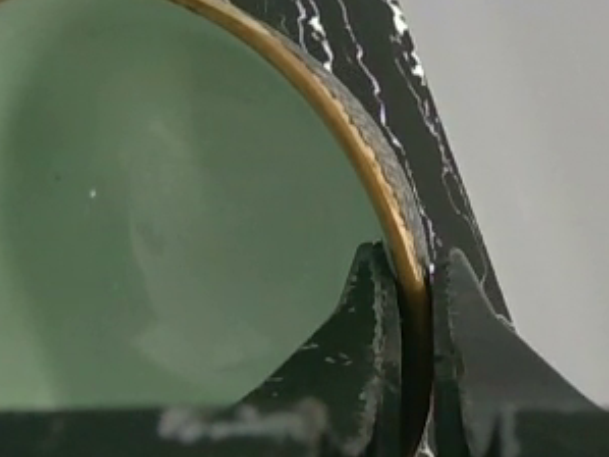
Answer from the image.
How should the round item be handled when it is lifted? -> Grip its rim firmly but gently, and keep it level while lifting it slowly.
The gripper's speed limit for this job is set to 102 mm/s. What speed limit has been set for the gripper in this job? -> 102 mm/s.
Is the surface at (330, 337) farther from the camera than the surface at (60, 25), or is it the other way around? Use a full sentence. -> Of the surface at (330, 337) and the surface at (60, 25), the more distant from the viewpoint is the surface at (60, 25).
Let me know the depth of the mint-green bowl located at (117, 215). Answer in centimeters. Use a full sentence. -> Measured from the camera, the mint-green bowl located at (117, 215) is 18.7 cm away.
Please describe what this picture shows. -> A dark, worn gripper straddles the brown rim of a round, pale green vessel, which rests on a black surface with white veining beside a plain grey area.
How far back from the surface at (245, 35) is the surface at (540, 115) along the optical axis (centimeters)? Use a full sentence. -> The depth gap between the surface at (245, 35) and the farther surface at (540, 115) is 41.3 cm.
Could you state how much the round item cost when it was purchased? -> The photo cannot show its price.
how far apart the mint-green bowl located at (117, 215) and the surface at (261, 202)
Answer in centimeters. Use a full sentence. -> The direct distance between the mint-green bowl located at (117, 215) and the surface at (261, 202) works out to 3.9 cm.
